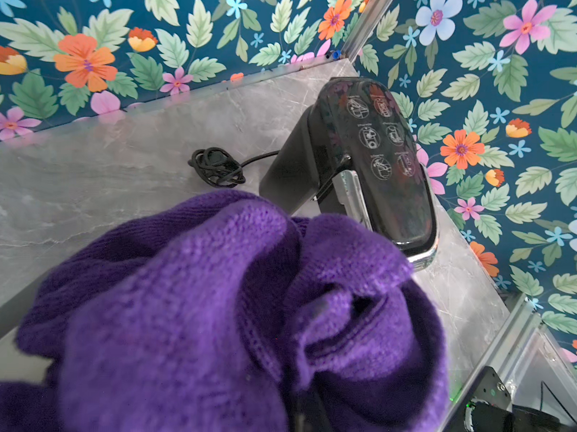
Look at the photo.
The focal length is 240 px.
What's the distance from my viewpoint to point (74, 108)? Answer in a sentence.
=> The distance from the camera to point (74, 108) comes out to 0.371 m.
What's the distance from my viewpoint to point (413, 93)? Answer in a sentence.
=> The distance from the camera to point (413, 93) comes out to 0.602 m.
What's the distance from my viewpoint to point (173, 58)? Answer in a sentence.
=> The distance from the camera to point (173, 58) comes out to 0.403 m.
